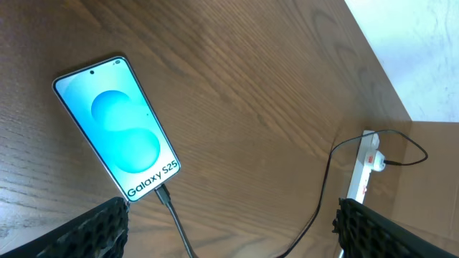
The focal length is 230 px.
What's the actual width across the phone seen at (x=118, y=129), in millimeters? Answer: 69 mm
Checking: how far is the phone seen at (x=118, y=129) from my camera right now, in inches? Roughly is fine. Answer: 9 in
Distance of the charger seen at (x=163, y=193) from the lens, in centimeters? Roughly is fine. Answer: 28 cm
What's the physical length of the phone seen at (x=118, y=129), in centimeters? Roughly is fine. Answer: 14 cm
